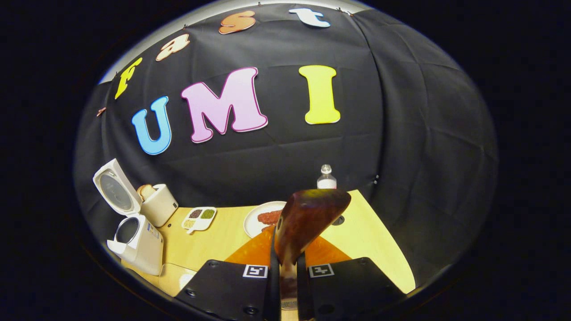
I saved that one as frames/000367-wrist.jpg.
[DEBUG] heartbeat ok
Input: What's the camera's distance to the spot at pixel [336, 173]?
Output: Approx. 69.2 cm.
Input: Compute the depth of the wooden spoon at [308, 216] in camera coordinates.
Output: Approx. 6.4 cm.
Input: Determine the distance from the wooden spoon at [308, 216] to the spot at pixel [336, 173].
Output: Approx. 67.5 cm.
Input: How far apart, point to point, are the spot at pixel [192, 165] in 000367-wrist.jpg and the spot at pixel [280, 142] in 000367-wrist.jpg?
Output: Approx. 45.5 cm.
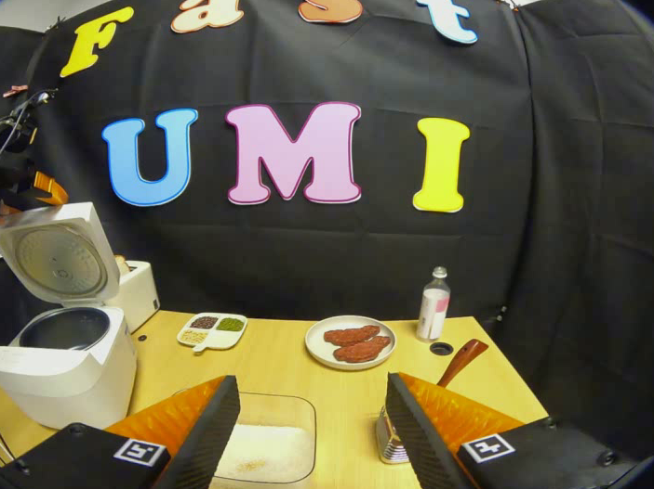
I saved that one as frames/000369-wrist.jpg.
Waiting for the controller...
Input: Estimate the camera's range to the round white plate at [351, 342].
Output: Approx. 64.2 cm.
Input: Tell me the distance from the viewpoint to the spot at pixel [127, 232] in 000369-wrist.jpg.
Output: Approx. 76.1 cm.
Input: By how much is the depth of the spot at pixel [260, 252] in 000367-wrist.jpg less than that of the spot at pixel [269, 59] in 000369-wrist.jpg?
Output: 59.4 cm.
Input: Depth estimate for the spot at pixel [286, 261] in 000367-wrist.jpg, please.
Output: Approx. 7.5 cm.
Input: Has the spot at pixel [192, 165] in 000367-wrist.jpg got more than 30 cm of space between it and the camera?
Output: Yes.
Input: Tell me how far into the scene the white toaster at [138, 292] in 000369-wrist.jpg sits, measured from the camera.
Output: Approx. 65.6 cm.
